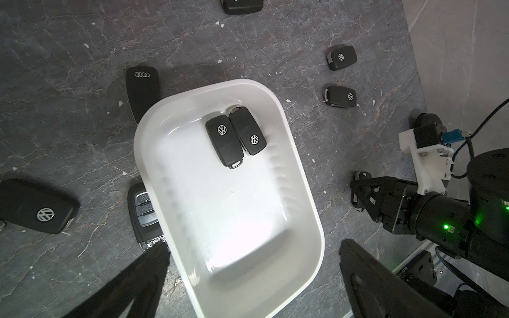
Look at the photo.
Q1. Please work out how wide the car key at (x=248, y=130) is.
A1. Roughly 1.3 in

Q2. camera to the car key at (x=248, y=130) distance pls
A2. Roughly 9.8 in

Q3. Please estimate the real-world length of the car key at (x=248, y=130), taking its longest visible dimension.
A3. Roughly 2.7 in

